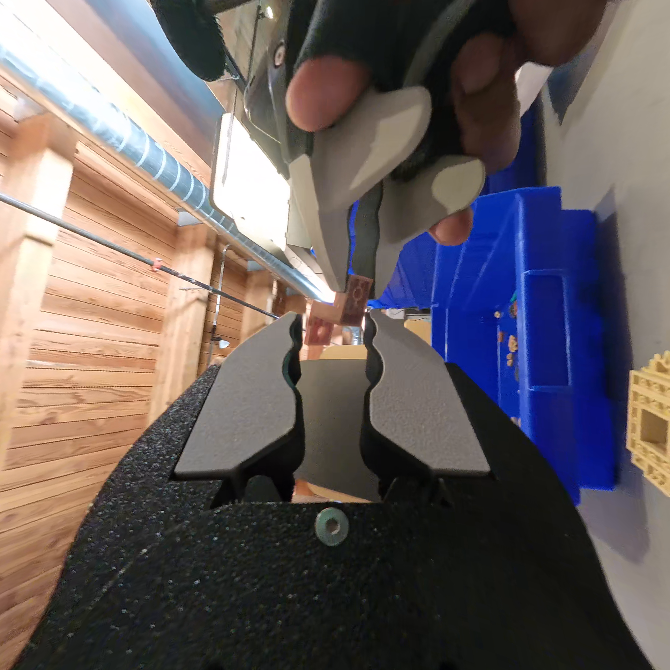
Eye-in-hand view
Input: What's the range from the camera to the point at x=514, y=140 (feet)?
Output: Approximately 0.4 feet
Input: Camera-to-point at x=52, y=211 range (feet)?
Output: Approximately 5.4 feet
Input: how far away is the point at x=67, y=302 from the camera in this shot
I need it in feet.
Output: Approximately 6.8 feet
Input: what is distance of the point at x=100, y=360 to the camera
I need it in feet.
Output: Approximately 7.5 feet
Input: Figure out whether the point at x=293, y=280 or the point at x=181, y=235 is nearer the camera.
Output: The point at x=181, y=235
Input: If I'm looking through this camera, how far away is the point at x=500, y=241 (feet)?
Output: Approximately 0.8 feet
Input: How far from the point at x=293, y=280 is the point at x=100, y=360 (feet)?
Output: Approximately 7.5 feet
